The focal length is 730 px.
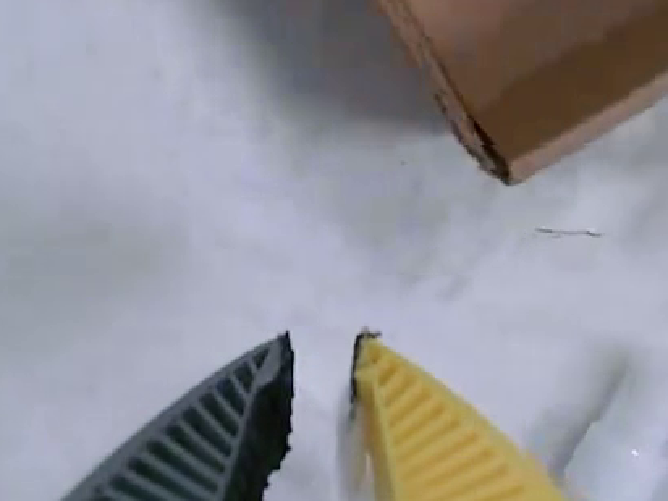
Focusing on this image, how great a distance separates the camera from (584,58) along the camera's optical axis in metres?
0.160

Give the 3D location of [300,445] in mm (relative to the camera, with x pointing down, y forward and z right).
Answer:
(54, 204, -9)

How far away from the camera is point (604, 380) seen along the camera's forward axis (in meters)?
0.195

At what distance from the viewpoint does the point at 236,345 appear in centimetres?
19.6

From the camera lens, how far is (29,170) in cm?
18.5

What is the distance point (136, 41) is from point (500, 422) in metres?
0.137

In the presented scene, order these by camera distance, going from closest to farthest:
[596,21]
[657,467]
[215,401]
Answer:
1. [215,401]
2. [596,21]
3. [657,467]

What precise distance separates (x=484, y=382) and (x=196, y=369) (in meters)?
0.078

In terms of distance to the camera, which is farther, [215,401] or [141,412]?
[141,412]

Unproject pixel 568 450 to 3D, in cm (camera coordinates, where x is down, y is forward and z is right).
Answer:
(5.5, 20.2, 6.5)

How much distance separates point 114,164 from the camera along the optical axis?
0.183 meters

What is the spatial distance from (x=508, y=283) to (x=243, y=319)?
0.070 meters

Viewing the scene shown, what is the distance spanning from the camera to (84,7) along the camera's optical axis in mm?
173

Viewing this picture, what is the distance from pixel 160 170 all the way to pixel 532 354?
0.354 feet

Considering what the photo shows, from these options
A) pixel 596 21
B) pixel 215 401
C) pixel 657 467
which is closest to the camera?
pixel 215 401

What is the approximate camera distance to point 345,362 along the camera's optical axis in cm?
19.6

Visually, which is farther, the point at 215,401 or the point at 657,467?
the point at 657,467

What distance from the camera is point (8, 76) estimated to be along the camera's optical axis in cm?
17.9

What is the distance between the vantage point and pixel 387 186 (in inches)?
7.16

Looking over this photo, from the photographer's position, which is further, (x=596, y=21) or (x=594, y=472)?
(x=594, y=472)

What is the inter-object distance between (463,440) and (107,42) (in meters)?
0.127

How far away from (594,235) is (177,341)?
112 millimetres

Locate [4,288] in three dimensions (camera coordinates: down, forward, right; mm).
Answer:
(10, 195, -87)
